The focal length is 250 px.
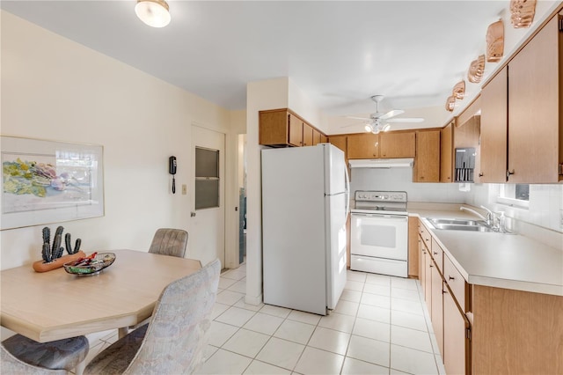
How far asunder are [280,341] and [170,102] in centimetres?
276

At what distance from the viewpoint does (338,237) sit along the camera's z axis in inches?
114

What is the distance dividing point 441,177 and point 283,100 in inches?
103

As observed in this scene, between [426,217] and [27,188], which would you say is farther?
[426,217]

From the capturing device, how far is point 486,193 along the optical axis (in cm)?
307

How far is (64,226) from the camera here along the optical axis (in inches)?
77.9

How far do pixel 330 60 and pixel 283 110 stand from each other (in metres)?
0.69

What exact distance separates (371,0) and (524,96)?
105cm

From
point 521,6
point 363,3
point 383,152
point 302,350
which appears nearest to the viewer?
point 521,6

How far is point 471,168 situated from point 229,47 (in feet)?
10.1

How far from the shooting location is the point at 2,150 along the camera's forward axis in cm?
166

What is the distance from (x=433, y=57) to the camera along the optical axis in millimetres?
2332

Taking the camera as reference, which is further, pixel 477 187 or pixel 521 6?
pixel 477 187

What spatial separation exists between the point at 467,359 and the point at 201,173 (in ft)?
10.7

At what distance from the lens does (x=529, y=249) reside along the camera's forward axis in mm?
1685

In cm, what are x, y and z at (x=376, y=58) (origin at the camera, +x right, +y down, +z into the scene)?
(89, -120, 236)

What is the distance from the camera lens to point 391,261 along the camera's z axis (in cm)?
366

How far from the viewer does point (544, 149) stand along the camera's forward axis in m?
1.20

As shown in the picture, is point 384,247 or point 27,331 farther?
point 384,247

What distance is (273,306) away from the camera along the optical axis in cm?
284

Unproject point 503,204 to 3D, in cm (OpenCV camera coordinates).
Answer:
(222, 17, 253)

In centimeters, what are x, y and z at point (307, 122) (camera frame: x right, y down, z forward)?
(35, -88, 343)

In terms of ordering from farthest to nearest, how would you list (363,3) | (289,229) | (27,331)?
(289,229) → (363,3) → (27,331)
